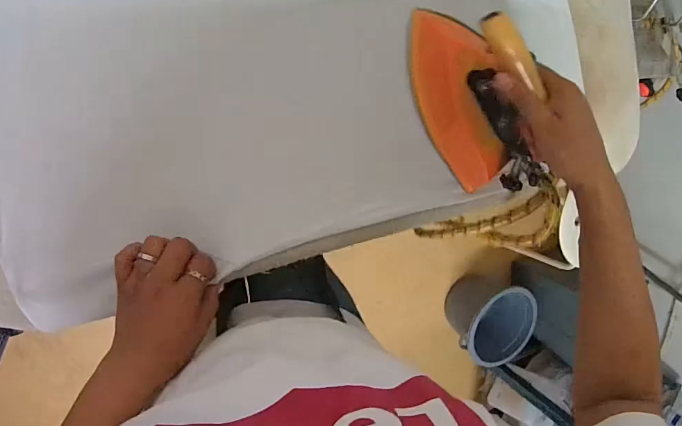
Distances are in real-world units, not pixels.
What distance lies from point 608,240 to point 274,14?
354 millimetres

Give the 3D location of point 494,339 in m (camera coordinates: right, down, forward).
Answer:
(0.520, 0.416, 1.320)

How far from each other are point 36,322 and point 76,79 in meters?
0.25

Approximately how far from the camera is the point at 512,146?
42.9cm

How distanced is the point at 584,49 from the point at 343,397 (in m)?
0.54

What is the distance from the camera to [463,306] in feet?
4.67

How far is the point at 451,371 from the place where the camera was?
154.1 centimetres

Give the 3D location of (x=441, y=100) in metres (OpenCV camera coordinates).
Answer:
(0.102, -0.114, 0.413)

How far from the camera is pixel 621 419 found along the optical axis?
0.779 feet

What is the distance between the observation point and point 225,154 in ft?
1.22

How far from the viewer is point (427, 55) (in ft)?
1.31

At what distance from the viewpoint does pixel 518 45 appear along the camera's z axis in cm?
31.9

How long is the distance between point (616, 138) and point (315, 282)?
50.8 cm

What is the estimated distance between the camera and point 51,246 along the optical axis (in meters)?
0.34

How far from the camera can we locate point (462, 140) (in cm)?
43.1

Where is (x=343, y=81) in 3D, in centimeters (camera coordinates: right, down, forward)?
(0.3, -12.6, 39.4)
